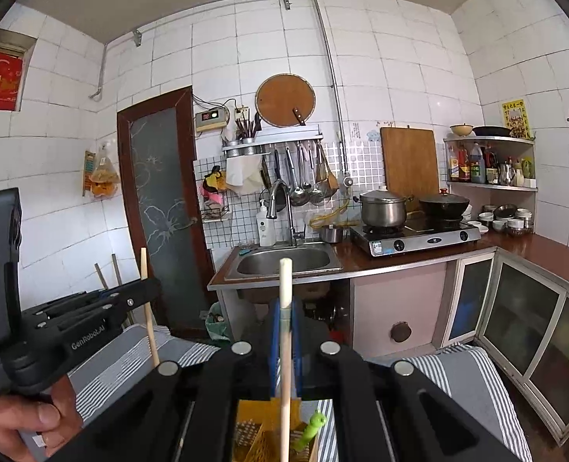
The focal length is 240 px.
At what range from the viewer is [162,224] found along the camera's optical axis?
154.4 cm

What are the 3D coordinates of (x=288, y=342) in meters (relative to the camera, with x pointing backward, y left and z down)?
(-0.105, -0.002, 0.053)

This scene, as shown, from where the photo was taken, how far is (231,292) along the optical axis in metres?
1.07

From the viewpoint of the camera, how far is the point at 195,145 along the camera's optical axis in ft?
4.62

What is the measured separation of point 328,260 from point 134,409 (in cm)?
110.9

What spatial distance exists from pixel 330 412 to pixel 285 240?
117.3 centimetres

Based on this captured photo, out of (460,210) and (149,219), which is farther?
(149,219)

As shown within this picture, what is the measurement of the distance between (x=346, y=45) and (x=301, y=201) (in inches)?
46.41

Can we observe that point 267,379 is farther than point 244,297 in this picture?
No

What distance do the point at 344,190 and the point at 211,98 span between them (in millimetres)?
1041

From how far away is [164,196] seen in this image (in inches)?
59.00

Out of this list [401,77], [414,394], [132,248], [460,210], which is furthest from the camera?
[132,248]

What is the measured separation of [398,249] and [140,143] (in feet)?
5.77

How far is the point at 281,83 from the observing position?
4.277ft

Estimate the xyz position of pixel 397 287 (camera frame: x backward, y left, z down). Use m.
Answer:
(-1.030, -0.539, 0.265)

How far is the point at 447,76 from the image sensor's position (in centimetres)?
126.5

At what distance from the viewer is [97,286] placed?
52.26 inches

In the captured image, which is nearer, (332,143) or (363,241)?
(363,241)

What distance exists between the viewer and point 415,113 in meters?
1.35

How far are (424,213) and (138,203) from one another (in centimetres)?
196.6

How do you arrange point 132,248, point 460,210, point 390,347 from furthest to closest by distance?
1. point 132,248
2. point 390,347
3. point 460,210

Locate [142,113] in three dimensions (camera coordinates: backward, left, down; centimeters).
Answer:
(-135.2, 101.4, -85.6)

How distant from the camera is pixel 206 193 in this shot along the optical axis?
1.40 m
